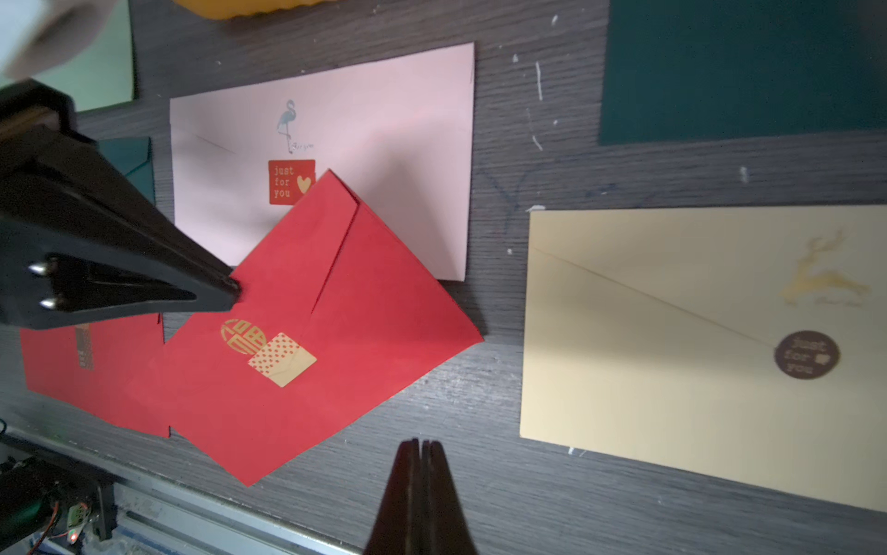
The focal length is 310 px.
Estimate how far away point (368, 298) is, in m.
0.150
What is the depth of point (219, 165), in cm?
21.6
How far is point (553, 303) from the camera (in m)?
0.155
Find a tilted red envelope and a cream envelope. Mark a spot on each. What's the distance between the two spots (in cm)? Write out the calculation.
Tilted red envelope: at (336, 312), depth ≈ 15.3 cm
Cream envelope: at (672, 336), depth ≈ 14.0 cm
Offset in the image plane ≈ 15.6 cm
Depth offset = 15.3 - 14.0 = 1.3 cm
Total distance = √(offset in the image plane² + depth offset²) = √(15.6² + 1.3²) = 15.7 cm
